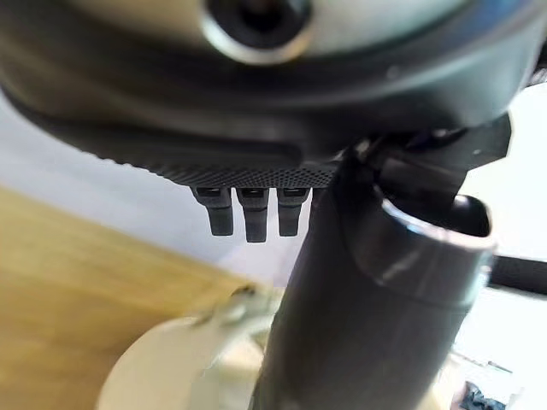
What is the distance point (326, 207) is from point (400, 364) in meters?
0.042

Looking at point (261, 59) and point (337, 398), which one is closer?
point (261, 59)

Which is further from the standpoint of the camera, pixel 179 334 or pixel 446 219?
pixel 179 334

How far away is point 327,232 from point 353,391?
0.043 m

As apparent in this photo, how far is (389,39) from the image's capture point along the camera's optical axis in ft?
0.151

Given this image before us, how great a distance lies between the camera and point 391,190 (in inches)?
2.33

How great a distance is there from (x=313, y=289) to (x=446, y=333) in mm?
32

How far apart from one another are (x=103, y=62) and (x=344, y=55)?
0.045 m

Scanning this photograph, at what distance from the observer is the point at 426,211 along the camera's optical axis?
0.061m

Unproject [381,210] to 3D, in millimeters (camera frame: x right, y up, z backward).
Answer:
(20, 1, -54)

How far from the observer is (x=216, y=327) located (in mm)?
152

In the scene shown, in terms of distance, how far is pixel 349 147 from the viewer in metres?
0.061

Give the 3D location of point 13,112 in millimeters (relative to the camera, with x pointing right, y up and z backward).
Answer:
(-189, 71, -176)

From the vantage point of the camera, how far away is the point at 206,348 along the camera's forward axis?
0.453 ft

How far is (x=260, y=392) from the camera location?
0.089m

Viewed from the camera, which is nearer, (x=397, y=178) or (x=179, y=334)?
(x=397, y=178)

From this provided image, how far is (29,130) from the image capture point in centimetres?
18.1

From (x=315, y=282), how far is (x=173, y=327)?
0.114 meters

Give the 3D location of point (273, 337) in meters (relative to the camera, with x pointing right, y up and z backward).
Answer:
(-0.004, -0.038, -0.080)

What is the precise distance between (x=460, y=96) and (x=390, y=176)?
1.9 centimetres

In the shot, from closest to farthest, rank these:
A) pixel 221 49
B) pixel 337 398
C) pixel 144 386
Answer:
pixel 221 49 → pixel 337 398 → pixel 144 386

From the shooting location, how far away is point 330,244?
0.063 meters

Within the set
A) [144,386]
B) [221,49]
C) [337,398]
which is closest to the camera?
[221,49]
